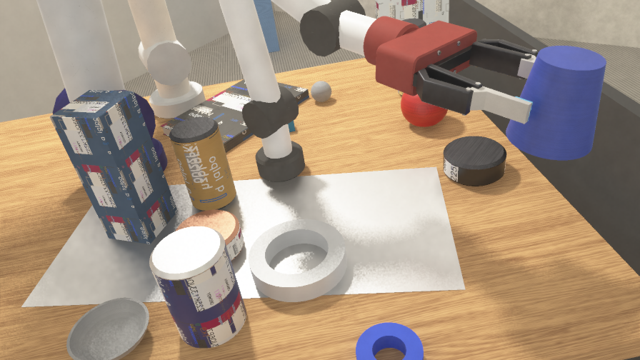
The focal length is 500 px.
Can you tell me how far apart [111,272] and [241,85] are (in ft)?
1.688

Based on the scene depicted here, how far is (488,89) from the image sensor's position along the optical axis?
436 millimetres

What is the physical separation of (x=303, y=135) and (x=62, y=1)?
0.404 metres

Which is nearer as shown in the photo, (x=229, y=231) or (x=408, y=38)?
(x=408, y=38)

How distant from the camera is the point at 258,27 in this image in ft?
2.146

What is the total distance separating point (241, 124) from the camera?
2.901 ft

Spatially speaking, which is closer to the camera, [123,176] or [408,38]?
[408,38]

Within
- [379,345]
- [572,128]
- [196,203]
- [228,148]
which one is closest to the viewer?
[572,128]

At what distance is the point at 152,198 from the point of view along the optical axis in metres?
0.665

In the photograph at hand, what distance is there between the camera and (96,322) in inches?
21.77

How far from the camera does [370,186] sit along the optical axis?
71.6 cm

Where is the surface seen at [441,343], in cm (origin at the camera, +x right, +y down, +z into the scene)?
(12.0, 16.1, 48.9)

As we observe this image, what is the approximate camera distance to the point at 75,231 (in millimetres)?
715

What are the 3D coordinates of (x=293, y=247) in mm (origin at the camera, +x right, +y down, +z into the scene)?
(-34, 85, 629)

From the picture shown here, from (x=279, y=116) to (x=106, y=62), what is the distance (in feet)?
0.852

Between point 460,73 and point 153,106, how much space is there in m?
0.655

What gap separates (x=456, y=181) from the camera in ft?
2.269

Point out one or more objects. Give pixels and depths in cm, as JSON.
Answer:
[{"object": "cup", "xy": [561, 103], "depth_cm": 40.9}, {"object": "can", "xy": [474, 161], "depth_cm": 67.5}]
